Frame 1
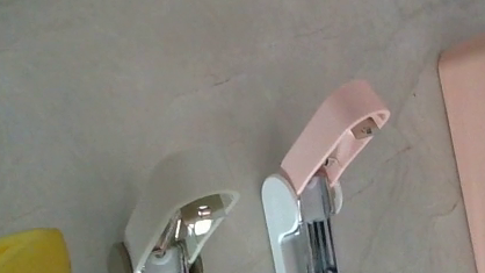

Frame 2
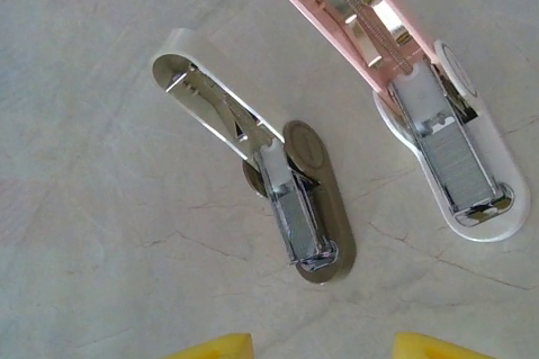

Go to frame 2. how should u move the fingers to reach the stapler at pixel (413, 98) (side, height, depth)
3.2 centimetres to the right, 3.5 centimetres up, 7.8 centimetres forward
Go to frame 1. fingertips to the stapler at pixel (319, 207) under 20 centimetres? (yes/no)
yes
